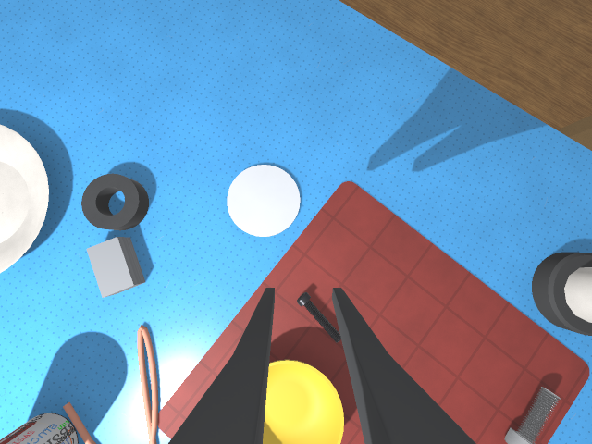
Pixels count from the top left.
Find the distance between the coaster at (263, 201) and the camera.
~28.4 centimeters.
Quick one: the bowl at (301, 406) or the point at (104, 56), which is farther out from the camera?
The point at (104, 56).
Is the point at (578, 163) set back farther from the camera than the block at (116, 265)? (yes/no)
Yes.
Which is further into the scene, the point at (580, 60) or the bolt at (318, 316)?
The point at (580, 60).
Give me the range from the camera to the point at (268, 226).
~28.2 centimeters.
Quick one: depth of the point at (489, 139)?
~30.1 centimeters.
